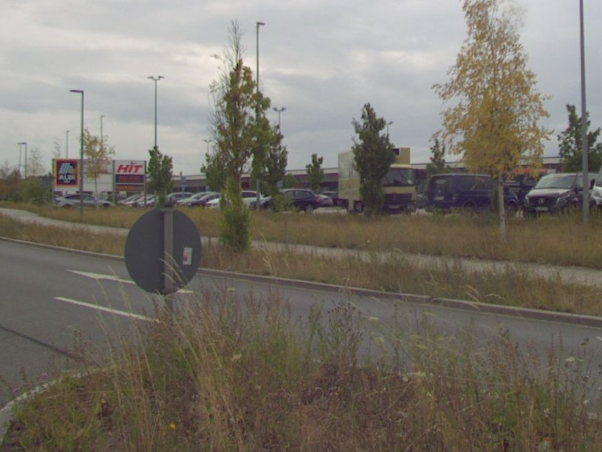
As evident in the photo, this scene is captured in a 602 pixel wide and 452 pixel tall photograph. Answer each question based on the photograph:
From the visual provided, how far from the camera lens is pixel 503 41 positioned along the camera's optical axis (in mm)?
18474

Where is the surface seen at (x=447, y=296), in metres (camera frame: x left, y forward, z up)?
(-2.28, 10.88, -1.05)

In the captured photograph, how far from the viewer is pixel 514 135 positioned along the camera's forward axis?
17554 millimetres

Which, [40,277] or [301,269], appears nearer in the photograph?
[301,269]

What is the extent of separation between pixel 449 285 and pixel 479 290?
55 centimetres

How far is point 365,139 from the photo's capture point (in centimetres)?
3012

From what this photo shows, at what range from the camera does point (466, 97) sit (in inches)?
715

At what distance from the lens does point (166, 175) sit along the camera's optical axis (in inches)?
2128

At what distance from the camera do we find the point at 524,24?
58.2 ft

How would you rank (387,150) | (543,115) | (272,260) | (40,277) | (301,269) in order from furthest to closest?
1. (387,150)
2. (543,115)
3. (40,277)
4. (301,269)
5. (272,260)

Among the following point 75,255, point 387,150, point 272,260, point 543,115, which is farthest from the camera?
point 387,150

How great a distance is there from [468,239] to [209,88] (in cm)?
1349

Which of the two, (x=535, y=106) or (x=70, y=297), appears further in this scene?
(x=535, y=106)

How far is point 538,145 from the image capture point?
57.9 feet

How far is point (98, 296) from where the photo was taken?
1110 centimetres

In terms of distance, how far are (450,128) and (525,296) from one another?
387 inches

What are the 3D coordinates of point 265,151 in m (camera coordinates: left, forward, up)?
(0.80, 16.26, 1.67)

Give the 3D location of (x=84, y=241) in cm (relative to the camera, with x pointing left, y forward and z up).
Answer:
(688, 2303, -43)

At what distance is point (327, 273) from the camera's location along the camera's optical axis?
13.3 meters

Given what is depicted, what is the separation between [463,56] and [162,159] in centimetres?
3849

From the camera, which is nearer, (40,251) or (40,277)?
(40,277)

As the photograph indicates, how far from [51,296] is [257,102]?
7.08m

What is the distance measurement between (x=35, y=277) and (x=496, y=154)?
36.2 ft
